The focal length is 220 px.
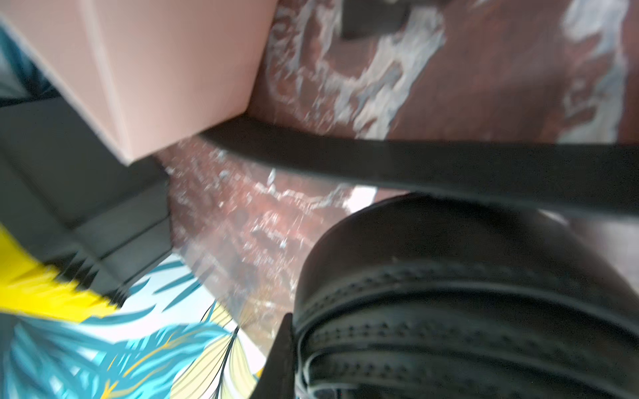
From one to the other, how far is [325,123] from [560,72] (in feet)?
0.270

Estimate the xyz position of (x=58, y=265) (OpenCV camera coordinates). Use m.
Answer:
(-0.240, 0.061, 0.209)

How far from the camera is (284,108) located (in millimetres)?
125

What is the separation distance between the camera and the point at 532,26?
0.203 ft

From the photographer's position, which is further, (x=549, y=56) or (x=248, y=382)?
(x=248, y=382)

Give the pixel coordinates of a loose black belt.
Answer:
(414, 165)

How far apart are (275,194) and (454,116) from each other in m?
0.124

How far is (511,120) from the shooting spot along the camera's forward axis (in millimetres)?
74

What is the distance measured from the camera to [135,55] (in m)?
0.063

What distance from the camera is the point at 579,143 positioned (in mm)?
68

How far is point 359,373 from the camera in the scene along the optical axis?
62mm

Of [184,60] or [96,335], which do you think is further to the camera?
[96,335]

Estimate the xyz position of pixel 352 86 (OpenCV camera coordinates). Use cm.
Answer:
(1.7, -4.5, 9.8)

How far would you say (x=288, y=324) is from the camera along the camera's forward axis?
8.2cm

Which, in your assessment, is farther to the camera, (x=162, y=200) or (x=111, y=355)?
(x=111, y=355)

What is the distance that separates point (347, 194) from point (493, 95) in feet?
0.248

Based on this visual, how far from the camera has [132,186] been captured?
0.253 m
